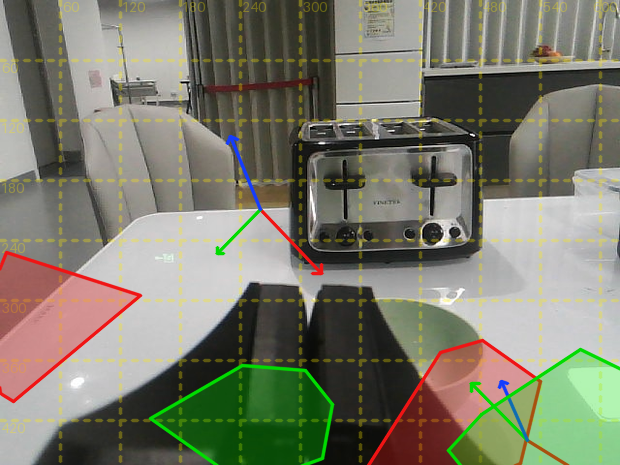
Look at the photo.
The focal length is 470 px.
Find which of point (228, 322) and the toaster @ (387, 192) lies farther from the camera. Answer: toaster @ (387, 192)
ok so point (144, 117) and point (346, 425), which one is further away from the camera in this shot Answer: point (144, 117)
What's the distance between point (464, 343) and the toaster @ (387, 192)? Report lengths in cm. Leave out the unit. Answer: 27
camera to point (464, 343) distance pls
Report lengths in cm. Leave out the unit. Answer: 40
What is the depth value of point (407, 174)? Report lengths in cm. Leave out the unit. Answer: 62
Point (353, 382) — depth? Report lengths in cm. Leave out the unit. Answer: 8
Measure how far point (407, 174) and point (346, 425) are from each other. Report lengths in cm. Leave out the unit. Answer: 57
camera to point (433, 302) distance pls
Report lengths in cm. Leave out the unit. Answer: 55
